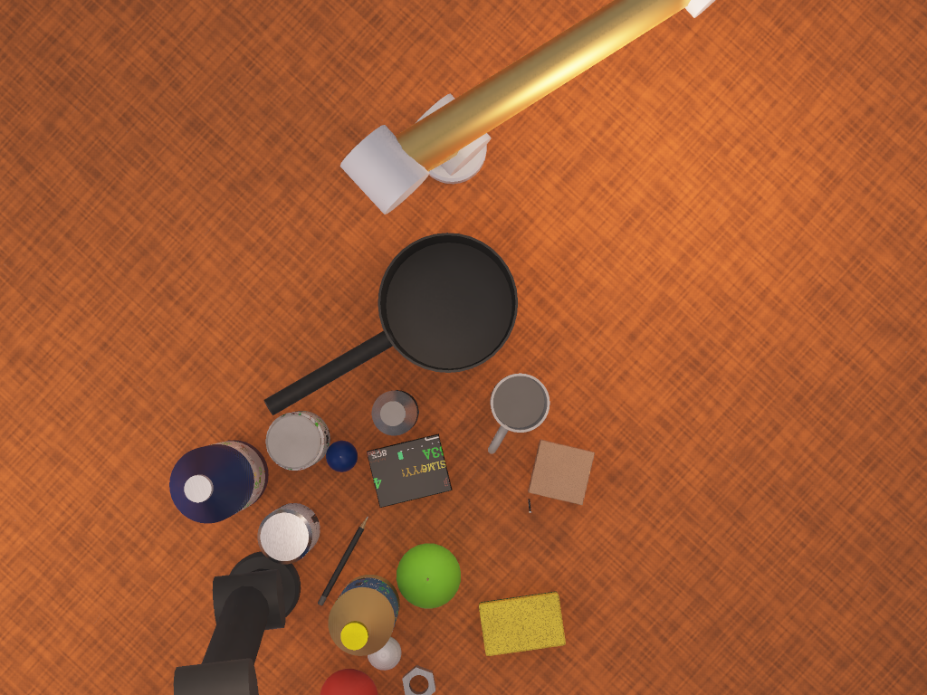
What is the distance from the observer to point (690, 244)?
243.7cm

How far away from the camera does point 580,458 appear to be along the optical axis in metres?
2.39

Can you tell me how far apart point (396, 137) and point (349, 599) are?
0.54 m

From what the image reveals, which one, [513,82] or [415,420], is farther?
[415,420]

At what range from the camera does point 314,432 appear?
2316 millimetres

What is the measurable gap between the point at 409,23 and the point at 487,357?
0.44 meters

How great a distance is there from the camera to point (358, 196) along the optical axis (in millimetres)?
2442

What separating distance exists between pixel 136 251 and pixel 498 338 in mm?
471

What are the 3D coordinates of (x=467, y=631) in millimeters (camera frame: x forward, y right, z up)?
(2432, 5, -357)

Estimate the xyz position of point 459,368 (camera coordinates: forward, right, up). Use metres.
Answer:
(2.373, -0.005, -0.026)

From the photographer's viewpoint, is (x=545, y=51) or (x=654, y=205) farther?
(x=654, y=205)

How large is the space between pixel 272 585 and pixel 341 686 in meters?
0.20

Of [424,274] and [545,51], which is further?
[424,274]

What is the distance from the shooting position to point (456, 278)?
2.44m

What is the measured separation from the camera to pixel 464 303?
2434 millimetres

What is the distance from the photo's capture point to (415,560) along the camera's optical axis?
7.768 ft

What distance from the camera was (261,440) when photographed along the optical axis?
2.44 m
